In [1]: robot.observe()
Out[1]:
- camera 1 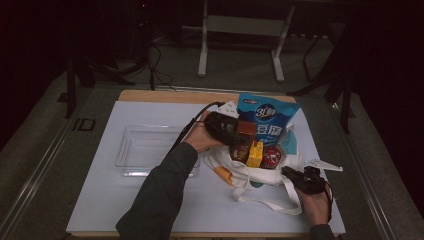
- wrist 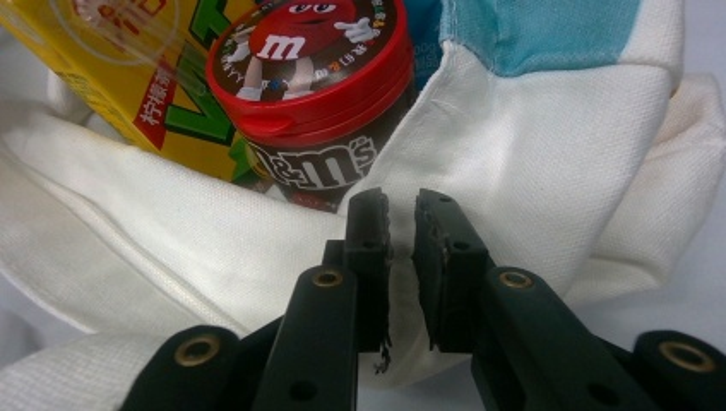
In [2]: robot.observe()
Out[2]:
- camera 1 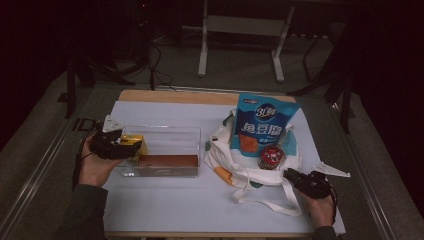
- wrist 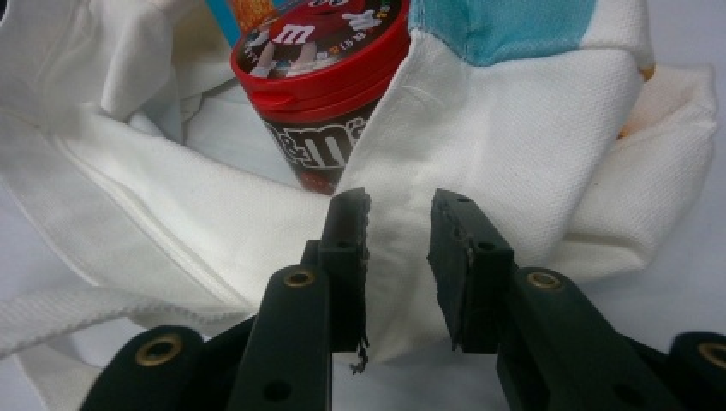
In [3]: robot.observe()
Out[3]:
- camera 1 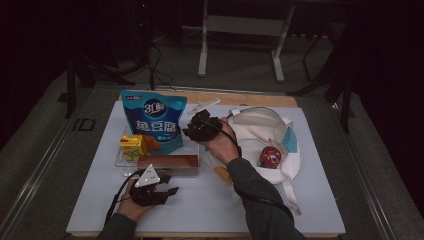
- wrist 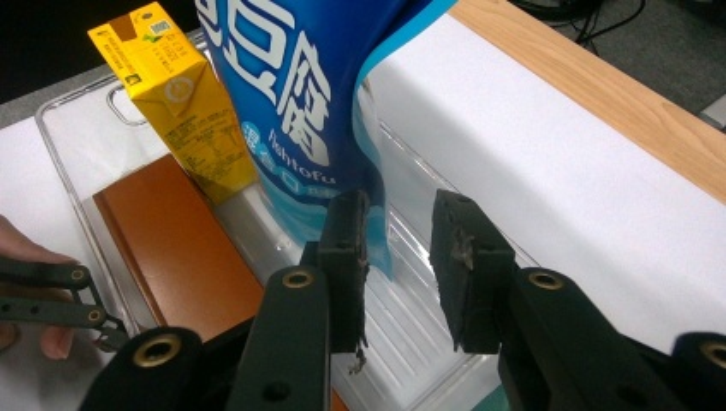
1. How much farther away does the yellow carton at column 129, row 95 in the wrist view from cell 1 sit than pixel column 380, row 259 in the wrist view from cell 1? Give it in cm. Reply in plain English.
The yellow carton at column 129, row 95 in the wrist view from cell 1 is 4.5 cm farther back.
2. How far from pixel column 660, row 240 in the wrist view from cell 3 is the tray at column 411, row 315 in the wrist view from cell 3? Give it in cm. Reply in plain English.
I'd say 17.7 cm.
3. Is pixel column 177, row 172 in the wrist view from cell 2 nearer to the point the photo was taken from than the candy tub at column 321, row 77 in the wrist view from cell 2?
Nope
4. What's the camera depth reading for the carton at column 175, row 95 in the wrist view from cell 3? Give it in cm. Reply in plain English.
18.6 cm, roughly.
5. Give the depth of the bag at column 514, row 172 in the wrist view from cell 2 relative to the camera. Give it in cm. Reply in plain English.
Close to 9.0 cm.
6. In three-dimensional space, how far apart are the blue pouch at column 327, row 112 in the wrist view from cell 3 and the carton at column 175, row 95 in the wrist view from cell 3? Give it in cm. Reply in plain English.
The distance is about 12.1 cm.
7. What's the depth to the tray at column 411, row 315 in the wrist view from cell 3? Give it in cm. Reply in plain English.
Around 23.0 cm.
